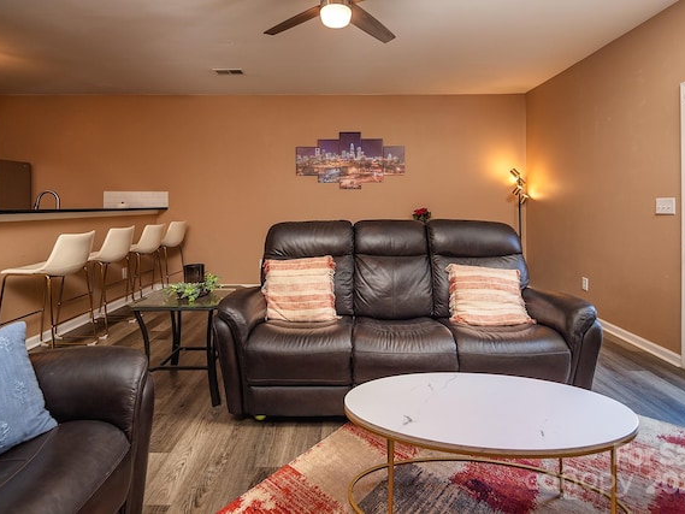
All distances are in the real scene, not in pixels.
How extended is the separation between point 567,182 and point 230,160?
13.6ft

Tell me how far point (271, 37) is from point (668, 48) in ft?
10.3

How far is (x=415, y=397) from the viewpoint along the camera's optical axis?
5.25 feet

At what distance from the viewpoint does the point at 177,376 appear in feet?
10.1

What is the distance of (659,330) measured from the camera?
131 inches

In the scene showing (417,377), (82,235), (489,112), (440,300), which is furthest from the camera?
(489,112)

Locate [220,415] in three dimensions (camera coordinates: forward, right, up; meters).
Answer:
(2.47, -0.67, -0.88)

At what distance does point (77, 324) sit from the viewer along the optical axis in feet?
14.4

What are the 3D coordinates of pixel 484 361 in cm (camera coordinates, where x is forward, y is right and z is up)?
(225, 72, -53)

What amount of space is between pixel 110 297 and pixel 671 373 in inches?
206

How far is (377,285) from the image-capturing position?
2.92 m

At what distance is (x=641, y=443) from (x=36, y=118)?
23.3 feet

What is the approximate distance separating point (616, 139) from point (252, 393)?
3686mm

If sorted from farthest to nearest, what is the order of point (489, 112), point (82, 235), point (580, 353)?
point (489, 112) > point (82, 235) > point (580, 353)

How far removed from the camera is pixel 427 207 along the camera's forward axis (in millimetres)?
6025

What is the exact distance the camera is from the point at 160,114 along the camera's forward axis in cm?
594

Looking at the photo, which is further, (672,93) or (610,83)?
(610,83)

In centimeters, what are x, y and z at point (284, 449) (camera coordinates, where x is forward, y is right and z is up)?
(210, -27, -91)

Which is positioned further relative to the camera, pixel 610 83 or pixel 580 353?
pixel 610 83

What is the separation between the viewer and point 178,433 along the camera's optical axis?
7.47 ft

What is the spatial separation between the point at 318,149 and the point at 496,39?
2.69 meters

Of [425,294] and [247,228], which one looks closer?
[425,294]

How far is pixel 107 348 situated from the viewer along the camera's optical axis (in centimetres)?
152
